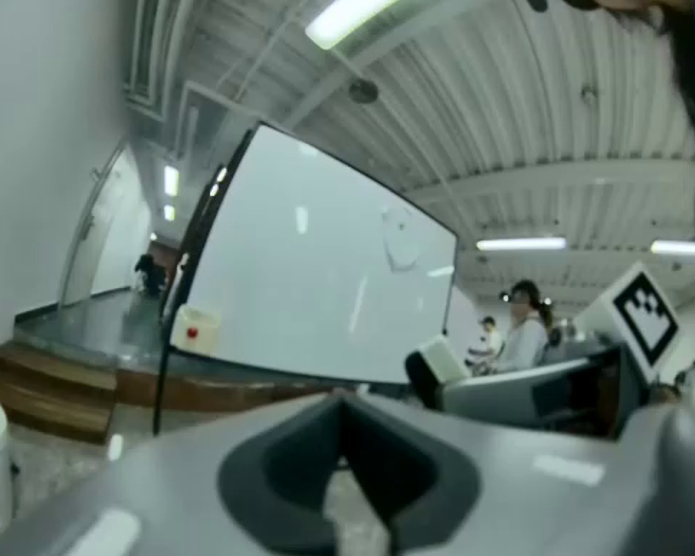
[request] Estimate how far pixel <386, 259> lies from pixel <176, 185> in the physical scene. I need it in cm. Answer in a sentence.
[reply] That's roughly 421.4 centimeters.
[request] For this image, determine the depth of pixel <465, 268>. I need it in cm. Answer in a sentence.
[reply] The depth is 419.1 centimeters.
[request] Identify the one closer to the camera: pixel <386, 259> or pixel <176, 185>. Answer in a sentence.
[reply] That's pixel <386, 259>.
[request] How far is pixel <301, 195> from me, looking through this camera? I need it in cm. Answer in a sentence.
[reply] Pixel <301, 195> sits about 80.9 centimeters away.
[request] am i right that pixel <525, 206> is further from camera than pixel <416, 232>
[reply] Yep
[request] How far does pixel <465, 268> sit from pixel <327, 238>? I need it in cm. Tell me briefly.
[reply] 418.2 centimeters
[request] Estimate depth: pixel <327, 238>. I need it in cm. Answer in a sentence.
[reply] The camera is 84.8 centimeters from pixel <327, 238>.
